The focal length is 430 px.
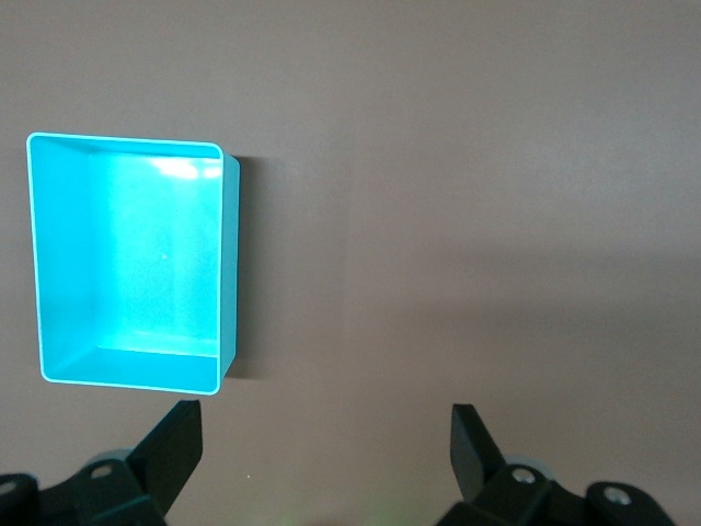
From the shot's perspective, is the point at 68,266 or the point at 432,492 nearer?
the point at 68,266

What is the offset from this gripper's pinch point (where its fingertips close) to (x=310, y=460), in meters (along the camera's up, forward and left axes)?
(-0.248, 0.516, 0.060)

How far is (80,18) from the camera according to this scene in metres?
0.576

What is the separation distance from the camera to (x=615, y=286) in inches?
24.31

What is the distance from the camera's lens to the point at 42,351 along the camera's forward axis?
0.561 m

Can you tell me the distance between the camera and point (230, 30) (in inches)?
22.56

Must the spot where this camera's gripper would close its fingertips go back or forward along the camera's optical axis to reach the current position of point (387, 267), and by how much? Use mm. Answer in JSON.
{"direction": "forward", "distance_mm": 459}

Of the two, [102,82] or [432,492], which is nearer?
[102,82]

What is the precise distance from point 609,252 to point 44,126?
0.833m

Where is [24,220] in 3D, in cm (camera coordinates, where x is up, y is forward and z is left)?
(7.0, 62.7, 49.1)

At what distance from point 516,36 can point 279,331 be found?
1.738 ft

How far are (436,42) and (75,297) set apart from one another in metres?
0.622

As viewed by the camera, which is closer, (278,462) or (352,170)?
(352,170)

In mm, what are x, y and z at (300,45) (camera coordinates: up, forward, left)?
(302, 574, 73)

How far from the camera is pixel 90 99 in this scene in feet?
1.950

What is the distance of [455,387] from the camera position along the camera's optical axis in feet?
2.138

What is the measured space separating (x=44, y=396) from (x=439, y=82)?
0.771m

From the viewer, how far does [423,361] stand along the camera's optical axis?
0.646 meters

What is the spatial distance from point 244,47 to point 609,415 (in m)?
0.765

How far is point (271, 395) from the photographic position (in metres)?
0.663

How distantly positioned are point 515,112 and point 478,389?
1.340ft

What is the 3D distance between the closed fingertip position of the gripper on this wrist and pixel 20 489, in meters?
0.095

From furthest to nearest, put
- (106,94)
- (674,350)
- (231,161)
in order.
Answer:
(674,350) → (106,94) → (231,161)

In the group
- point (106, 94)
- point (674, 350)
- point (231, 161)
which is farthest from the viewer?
point (674, 350)

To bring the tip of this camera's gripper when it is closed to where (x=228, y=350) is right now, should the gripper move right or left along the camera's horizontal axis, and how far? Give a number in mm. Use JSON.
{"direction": "left", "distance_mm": 170}

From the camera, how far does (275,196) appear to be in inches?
24.04

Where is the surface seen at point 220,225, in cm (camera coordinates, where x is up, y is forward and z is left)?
(5.3, 52.7, 16.6)
